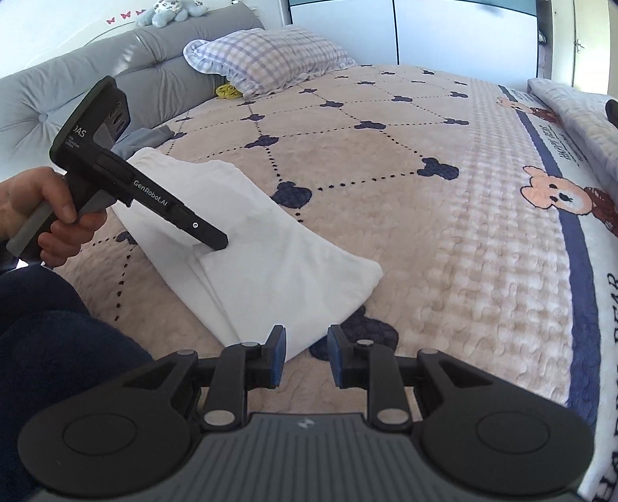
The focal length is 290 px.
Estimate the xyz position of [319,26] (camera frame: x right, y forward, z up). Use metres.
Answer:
(0.080, 1.599, 1.560)

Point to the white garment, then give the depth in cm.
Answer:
(267, 253), 27.9 cm

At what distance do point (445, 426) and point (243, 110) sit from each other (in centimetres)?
89.4

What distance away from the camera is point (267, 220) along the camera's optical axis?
1.034ft

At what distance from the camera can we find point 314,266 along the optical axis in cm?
26.0

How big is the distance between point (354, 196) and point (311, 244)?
0.341 ft

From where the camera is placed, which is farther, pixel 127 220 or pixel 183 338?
pixel 127 220

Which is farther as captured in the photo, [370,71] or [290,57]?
[370,71]

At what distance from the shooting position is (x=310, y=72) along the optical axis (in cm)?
107.3

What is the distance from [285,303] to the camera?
234 millimetres

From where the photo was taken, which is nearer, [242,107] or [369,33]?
[242,107]

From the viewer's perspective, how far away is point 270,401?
0.578 feet

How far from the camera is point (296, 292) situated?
0.791 ft

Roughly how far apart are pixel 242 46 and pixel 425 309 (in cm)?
108.5

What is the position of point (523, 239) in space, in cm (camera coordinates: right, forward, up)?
(23.1, 25.6, 1.4)

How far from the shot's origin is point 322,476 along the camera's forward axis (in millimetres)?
36

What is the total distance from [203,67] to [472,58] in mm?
1488

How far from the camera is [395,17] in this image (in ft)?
4.388
